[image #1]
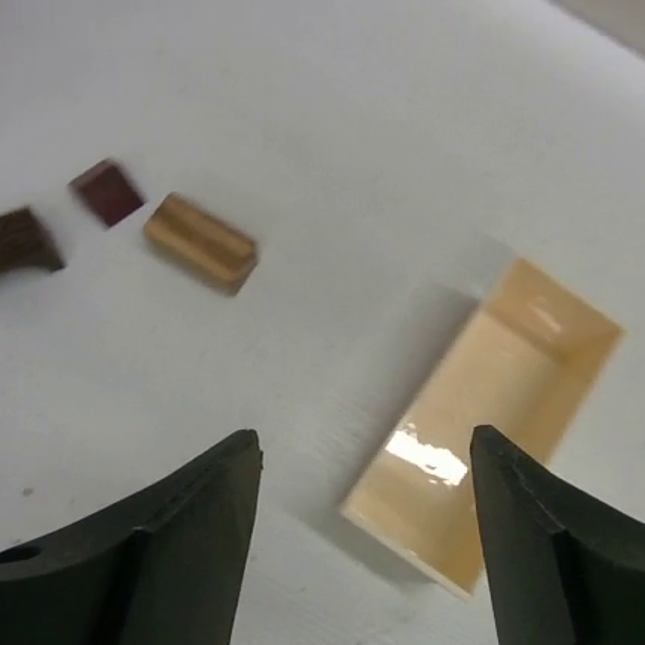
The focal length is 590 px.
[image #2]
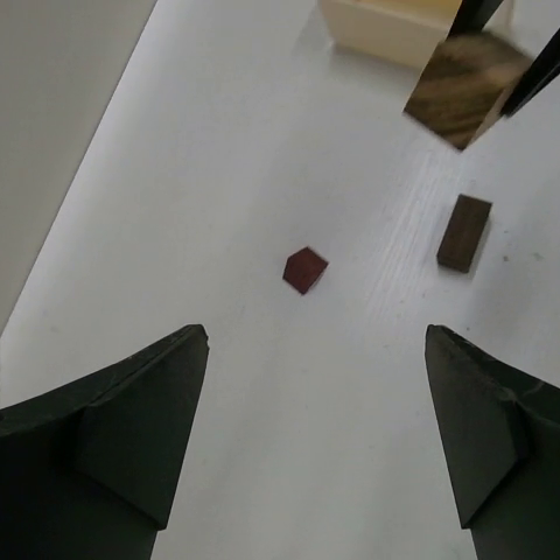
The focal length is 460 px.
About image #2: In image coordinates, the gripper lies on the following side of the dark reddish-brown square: right.
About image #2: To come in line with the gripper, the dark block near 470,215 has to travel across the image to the left.
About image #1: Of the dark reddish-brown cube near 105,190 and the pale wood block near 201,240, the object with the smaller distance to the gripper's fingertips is the pale wood block.
